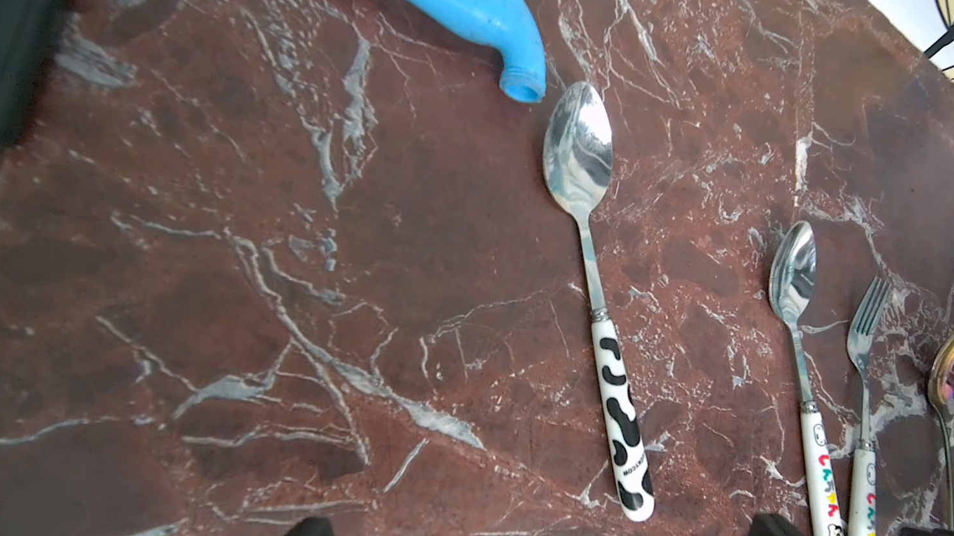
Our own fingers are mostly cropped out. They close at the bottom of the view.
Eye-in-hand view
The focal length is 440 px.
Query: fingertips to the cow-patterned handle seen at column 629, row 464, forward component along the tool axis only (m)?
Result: approximately 0.073 meters
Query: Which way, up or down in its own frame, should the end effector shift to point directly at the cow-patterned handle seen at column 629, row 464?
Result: down
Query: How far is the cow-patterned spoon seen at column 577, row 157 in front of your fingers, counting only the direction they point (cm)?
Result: approximately 13.3 centimeters
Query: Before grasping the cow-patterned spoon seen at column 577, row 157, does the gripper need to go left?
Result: no
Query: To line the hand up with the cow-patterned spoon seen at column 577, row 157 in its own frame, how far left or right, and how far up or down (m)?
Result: 0.017 meters right, 0.049 meters up
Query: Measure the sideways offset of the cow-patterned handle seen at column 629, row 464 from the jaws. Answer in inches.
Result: 1.5 inches right
